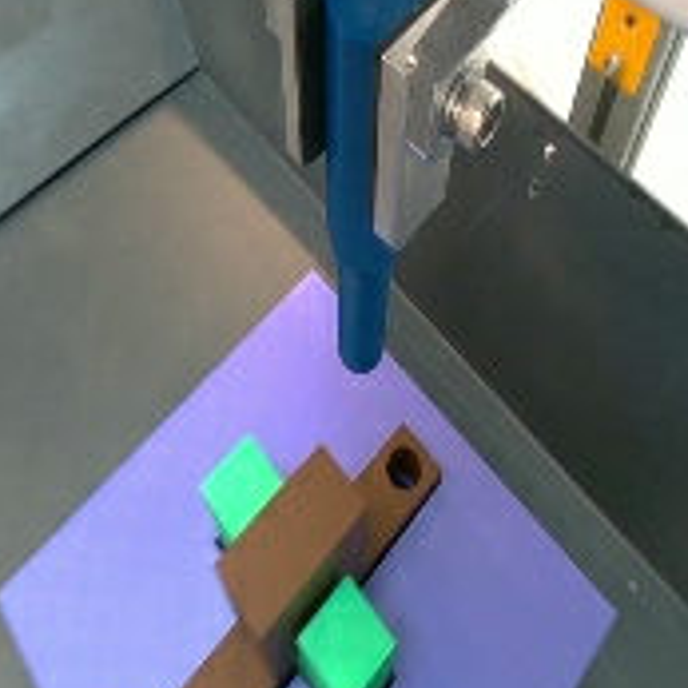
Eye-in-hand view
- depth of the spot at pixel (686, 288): 31.7 cm.
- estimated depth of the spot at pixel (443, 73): 11.2 cm.
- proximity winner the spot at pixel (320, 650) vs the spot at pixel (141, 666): The spot at pixel (320, 650).
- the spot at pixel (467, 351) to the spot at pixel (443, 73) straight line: 33.6 cm.
